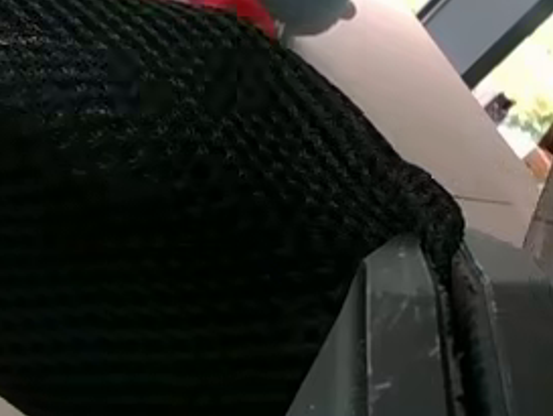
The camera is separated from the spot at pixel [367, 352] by 69mm.
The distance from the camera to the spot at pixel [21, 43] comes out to 106mm.
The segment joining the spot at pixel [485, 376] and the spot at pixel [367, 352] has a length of 10mm.
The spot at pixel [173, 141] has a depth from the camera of 99mm.
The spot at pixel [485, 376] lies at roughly 66mm from the camera.
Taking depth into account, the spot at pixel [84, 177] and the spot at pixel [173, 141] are 11mm apart.
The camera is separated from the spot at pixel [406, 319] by 72mm.
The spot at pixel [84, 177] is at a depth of 98mm.
